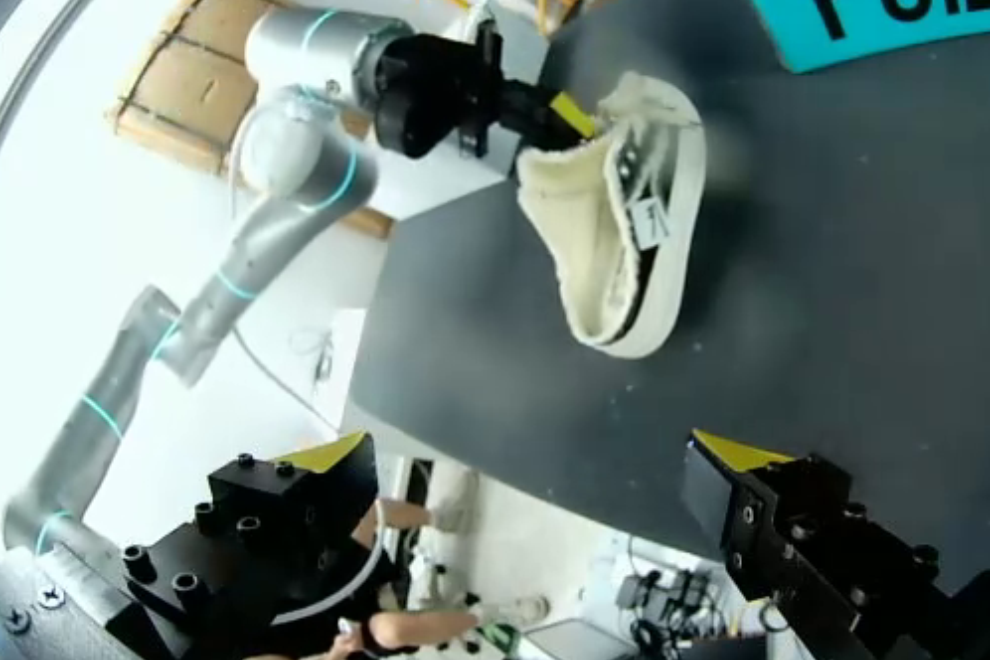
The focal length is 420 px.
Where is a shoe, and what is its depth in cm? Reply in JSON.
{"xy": [631, 199], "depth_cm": 28.2}
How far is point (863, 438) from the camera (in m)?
0.177
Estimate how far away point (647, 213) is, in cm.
29.0
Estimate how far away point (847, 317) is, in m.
0.208
